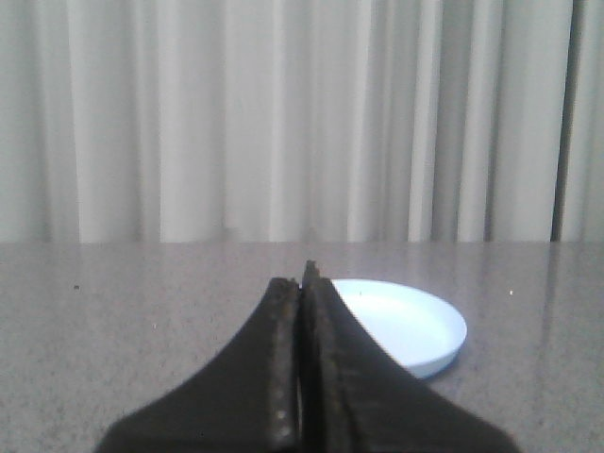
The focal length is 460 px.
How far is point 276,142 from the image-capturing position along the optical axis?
2.427ft

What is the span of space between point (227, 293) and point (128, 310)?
0.350ft

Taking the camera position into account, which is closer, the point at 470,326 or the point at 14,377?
the point at 14,377

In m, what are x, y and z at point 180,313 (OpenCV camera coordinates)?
(-0.125, 0.111, 0.477)

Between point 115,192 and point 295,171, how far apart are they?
0.294 meters

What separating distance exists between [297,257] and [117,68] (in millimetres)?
406

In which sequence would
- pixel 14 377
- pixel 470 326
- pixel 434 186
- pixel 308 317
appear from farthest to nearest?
1. pixel 434 186
2. pixel 470 326
3. pixel 14 377
4. pixel 308 317

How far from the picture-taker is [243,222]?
2.553 ft

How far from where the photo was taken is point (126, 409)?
318mm

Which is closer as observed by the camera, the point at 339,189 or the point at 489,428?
the point at 489,428

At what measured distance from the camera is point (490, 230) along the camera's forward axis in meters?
0.820

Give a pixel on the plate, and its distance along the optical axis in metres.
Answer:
[406,326], 0.450 metres

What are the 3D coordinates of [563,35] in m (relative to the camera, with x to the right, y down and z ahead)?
(0.411, -0.268, 0.734)

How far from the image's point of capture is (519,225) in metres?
0.799

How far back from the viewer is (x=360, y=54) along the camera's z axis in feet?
2.355

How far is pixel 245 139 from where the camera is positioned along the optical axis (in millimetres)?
751

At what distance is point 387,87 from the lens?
0.750m

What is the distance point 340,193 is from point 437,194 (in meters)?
0.167
